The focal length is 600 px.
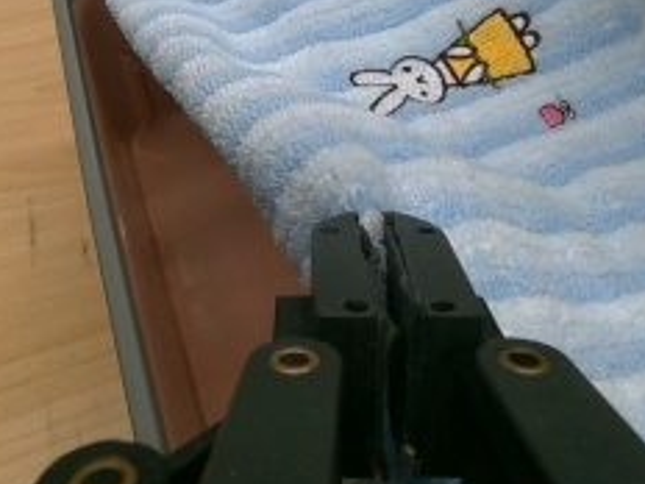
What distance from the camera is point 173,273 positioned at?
9.31 inches

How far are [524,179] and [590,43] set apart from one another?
5.0 cm

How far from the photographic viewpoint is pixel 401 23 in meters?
0.191

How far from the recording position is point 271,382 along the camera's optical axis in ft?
0.221

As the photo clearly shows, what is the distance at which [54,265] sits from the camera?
0.797 feet

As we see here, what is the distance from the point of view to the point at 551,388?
66 millimetres

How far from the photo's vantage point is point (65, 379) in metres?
0.213

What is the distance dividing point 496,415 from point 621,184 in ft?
0.410

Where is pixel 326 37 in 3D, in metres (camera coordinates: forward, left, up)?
(0.189, -0.001, 0.065)

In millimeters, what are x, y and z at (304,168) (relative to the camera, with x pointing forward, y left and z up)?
(133, 4, 16)

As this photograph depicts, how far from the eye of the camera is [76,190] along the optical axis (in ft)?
0.881

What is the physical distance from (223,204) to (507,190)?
0.134 m

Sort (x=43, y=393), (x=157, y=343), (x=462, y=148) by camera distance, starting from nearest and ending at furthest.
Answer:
1. (x=157, y=343)
2. (x=462, y=148)
3. (x=43, y=393)

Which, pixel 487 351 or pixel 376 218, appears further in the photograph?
pixel 376 218

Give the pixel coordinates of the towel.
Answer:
(554, 159)

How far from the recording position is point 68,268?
0.242m

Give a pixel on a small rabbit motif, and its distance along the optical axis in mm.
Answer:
(443, 70), 183 mm

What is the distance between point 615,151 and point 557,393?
127mm

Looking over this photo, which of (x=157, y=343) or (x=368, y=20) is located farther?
(x=368, y=20)
